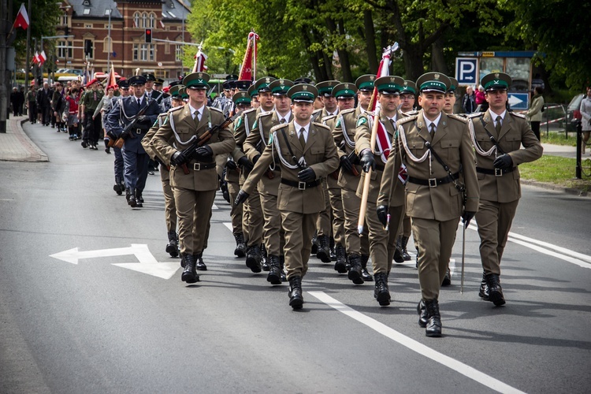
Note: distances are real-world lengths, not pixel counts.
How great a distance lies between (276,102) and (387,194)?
276 cm

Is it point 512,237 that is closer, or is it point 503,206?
point 503,206

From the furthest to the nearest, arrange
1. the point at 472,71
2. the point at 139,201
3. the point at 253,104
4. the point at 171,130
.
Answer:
the point at 472,71
the point at 139,201
the point at 253,104
the point at 171,130

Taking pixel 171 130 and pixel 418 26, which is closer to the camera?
pixel 171 130

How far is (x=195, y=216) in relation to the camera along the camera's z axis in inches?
430

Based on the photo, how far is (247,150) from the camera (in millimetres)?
10961

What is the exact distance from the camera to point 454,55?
49969 millimetres

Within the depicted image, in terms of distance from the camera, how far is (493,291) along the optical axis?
30.5 feet

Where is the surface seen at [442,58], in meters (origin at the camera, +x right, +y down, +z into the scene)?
(5.80, -5.46, 39.59)

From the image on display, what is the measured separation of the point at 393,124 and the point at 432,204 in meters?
1.85

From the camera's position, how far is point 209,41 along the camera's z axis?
5528 cm

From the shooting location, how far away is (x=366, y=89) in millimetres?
11562

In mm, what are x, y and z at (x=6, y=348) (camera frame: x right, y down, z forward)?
(-2165, 1137, 7520)

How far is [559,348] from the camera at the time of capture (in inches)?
302

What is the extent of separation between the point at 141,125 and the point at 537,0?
810 centimetres

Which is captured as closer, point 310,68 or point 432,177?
point 432,177

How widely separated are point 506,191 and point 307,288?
2.20m

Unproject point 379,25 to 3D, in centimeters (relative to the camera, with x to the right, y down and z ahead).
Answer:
(369, -753, 4406)

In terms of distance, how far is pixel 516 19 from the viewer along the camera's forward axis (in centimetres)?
2128

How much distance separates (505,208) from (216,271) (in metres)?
3.32

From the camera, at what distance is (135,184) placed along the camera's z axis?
17000 mm

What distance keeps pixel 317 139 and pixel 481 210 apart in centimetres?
174

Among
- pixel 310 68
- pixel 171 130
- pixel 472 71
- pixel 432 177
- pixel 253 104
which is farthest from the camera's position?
pixel 310 68
